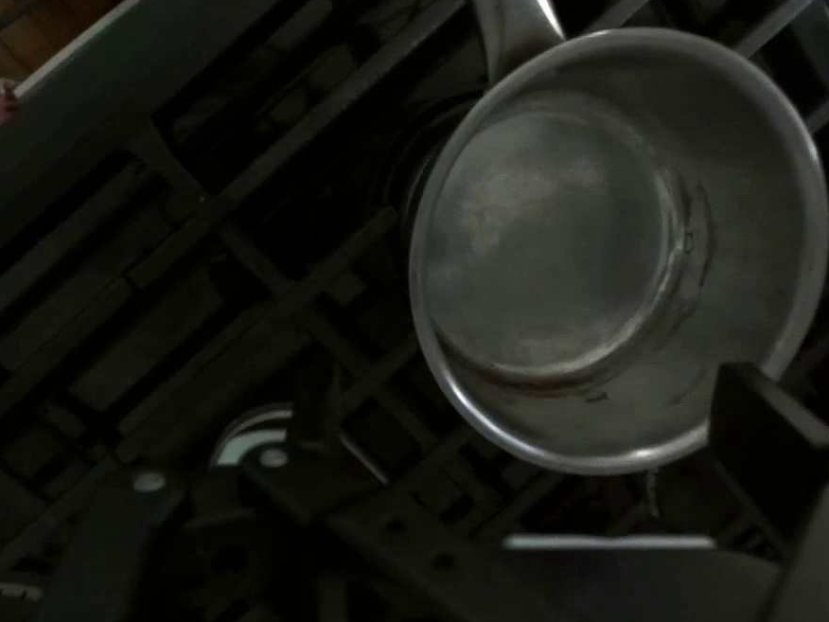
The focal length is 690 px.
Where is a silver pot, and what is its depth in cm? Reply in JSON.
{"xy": [622, 242], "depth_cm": 31.1}
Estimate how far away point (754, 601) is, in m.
0.085
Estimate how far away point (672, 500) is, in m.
0.372
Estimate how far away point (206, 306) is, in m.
0.344
